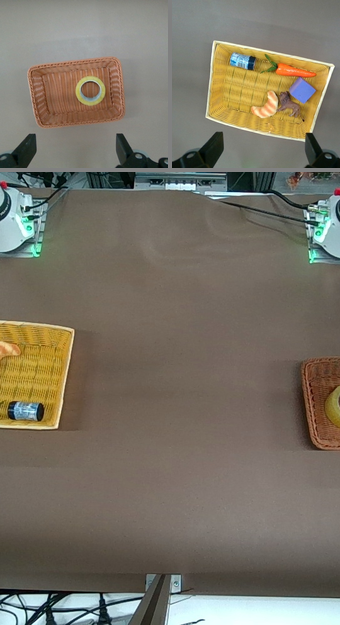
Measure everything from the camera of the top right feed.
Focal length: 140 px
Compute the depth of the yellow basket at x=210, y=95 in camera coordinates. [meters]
The camera is 0.483 meters from the yellow basket at x=210, y=95.

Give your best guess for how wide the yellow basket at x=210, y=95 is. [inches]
Somewhere near 15.0 inches.

